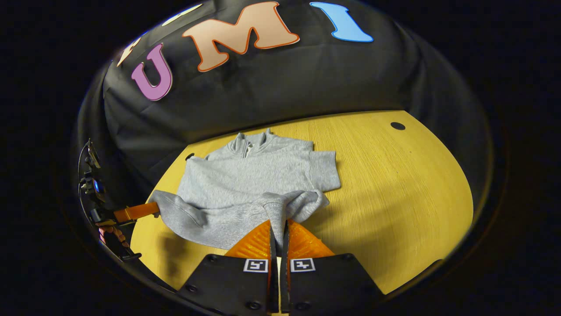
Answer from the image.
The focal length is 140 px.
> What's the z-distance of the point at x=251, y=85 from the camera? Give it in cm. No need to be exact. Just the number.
40
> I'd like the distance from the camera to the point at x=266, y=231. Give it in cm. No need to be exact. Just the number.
11
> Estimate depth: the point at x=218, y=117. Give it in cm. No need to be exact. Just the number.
50
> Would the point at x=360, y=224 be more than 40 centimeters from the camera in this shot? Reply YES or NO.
NO
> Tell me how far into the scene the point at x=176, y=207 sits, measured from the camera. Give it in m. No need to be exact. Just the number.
0.18
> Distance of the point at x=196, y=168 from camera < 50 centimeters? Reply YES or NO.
YES
